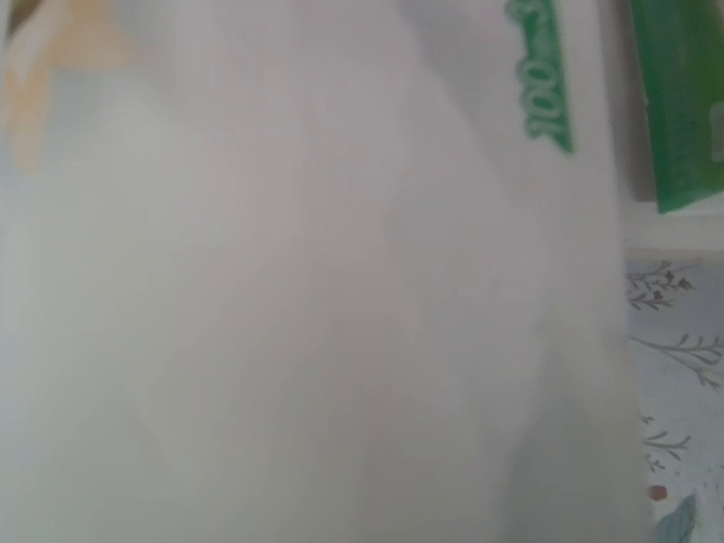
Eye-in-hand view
The image puts pixel [652, 447] at a depth of 8.9 inches.
The image puts pixel [688, 84] at a depth of 5.6 inches.
The image puts pixel [526, 453] at a depth of 2.6 inches.
The image puts pixel [650, 298] at a depth of 9.2 inches.
The image puts pixel [716, 269] at a depth of 9.4 inches.
The image puts pixel [698, 59] at a depth of 5.4 inches.
The image puts pixel [551, 524] at a depth of 2.6 inches.
